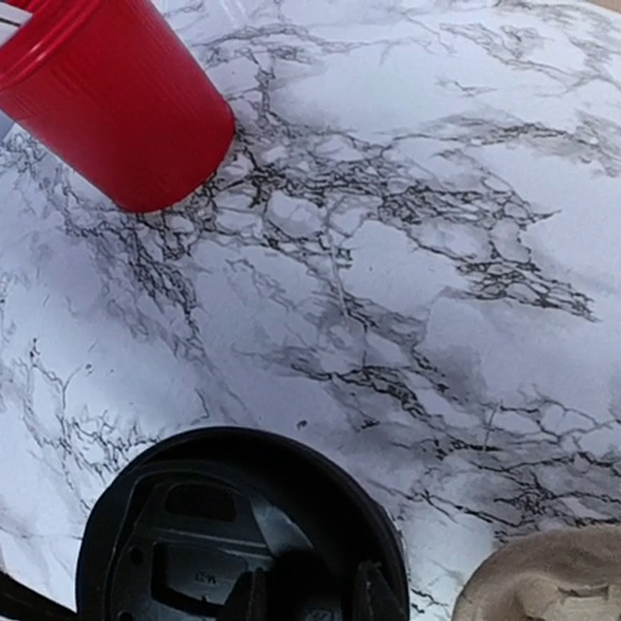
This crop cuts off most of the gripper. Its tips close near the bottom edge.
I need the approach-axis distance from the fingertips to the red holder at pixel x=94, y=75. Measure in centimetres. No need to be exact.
18 centimetres
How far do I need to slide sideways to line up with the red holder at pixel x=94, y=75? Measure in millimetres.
left: 103 millimetres
